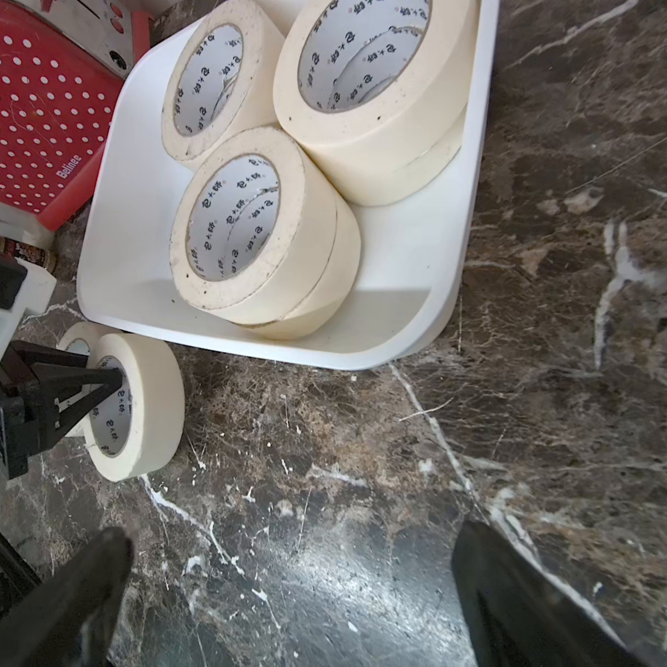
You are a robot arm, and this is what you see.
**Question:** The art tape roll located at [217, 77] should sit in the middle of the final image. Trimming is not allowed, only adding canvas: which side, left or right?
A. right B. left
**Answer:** B.

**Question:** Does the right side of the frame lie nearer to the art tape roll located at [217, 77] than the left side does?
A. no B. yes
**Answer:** A.

